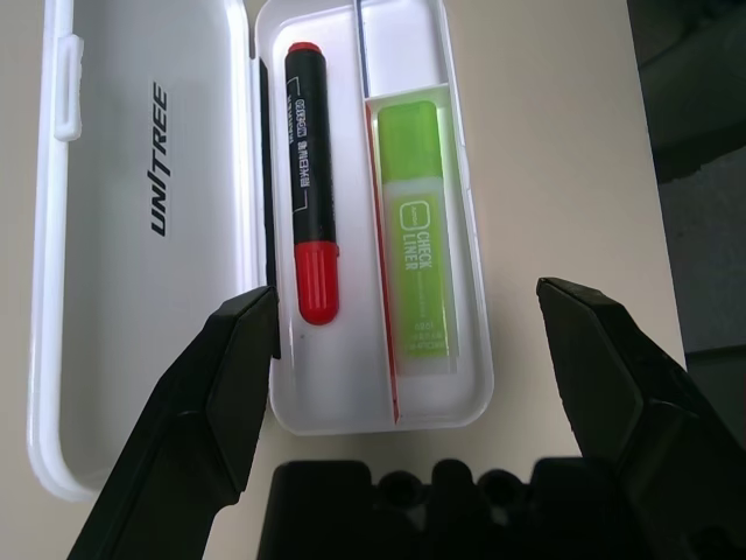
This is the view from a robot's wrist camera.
Question: To centre the black UNITREE logo by trimming the frame, which side should I trim, right or left?
Answer: Right

Question: Which way should a virtual pan shift the view, right or left, so that the black UNITREE logo drifts toward the centre?
Answer: Left

